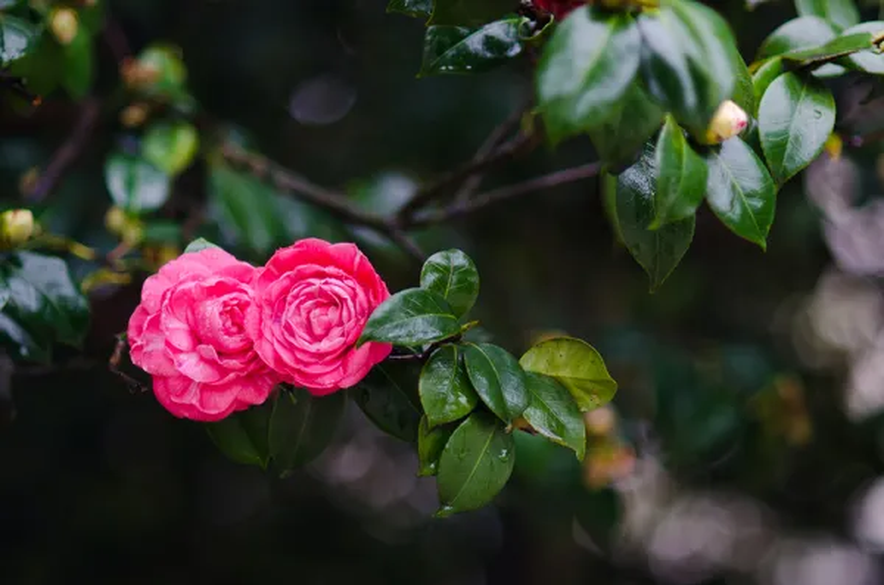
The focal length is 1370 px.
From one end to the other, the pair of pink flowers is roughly 5.6 in.
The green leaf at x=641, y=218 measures 1.6 in across.
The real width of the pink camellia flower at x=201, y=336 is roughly 3.6 in.
